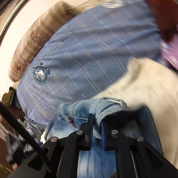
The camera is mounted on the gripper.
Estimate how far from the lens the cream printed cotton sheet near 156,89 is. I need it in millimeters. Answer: Around 204 millimeters.
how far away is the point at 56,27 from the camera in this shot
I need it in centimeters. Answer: Around 36.2 centimeters.
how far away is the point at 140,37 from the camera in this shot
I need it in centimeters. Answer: Around 28.0 centimeters.
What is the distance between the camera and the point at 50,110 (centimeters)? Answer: Around 52.3 centimeters.
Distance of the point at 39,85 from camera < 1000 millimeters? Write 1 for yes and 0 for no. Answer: 1
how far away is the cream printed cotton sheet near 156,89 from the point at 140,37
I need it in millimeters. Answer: Around 252 millimeters.
